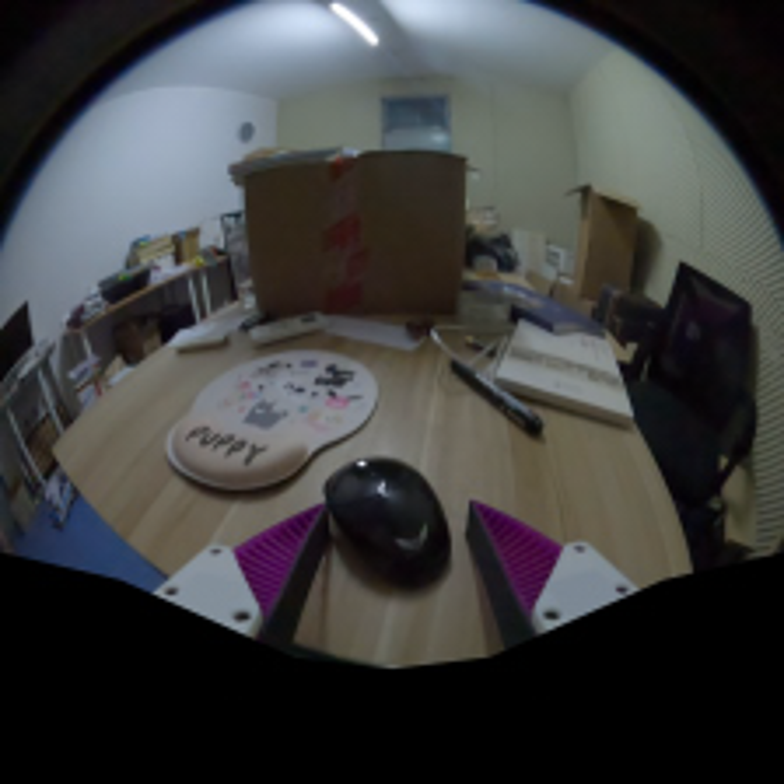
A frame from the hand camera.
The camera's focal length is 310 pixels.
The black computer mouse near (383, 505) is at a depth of 16.3 cm.
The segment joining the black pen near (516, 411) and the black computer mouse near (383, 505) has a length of 18.1 cm.
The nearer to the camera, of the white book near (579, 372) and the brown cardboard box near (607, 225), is the white book.
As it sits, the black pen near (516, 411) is 1.5 cm tall.
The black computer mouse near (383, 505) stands 4.5 cm high.
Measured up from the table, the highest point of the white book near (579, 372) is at 1.8 cm.
